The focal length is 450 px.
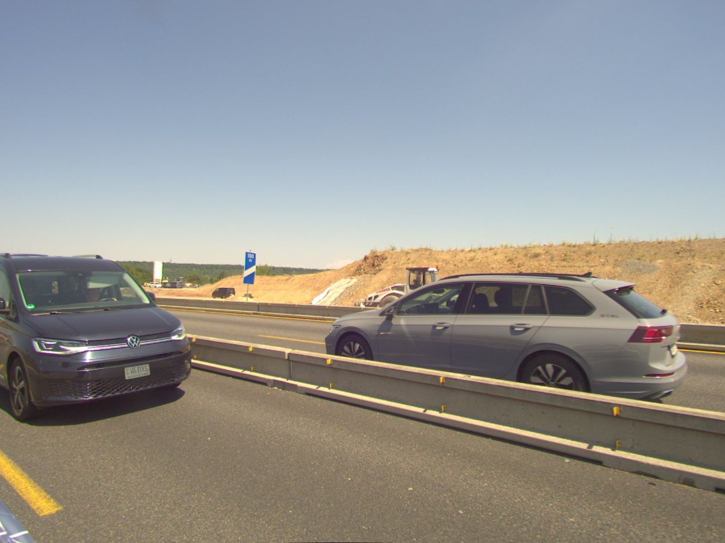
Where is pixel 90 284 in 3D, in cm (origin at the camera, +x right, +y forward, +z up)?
(-445, 718, -21)

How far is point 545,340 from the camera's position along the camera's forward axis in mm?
4825

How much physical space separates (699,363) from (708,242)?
3742cm

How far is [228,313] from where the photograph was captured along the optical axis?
60.1ft

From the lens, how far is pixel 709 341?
4056 mm

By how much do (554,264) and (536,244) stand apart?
16.5 feet

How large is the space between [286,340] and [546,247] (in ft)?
118

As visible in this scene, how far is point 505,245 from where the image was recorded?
44.6 metres

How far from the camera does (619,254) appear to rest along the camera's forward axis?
36419 mm

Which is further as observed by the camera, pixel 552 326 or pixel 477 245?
pixel 477 245

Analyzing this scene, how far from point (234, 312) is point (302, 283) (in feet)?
196

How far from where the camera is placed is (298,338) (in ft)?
35.5

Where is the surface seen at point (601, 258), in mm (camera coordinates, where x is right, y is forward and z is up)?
(18850, 36846, 984)

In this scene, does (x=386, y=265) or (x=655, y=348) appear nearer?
(x=655, y=348)

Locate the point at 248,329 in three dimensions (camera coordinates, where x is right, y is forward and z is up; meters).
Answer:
(-3.31, 12.86, -1.62)

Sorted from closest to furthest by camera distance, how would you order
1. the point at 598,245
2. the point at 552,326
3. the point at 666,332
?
1. the point at 666,332
2. the point at 552,326
3. the point at 598,245

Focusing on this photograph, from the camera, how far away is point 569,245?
40.2 metres

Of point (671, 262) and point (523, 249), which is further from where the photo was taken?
point (523, 249)

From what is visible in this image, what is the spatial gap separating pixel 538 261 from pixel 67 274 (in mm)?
38075

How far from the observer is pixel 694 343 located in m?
4.06

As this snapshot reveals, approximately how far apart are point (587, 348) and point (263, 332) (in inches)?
347

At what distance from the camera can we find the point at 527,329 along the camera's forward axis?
488 cm

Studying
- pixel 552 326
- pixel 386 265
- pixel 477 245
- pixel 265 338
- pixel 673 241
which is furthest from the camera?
pixel 386 265
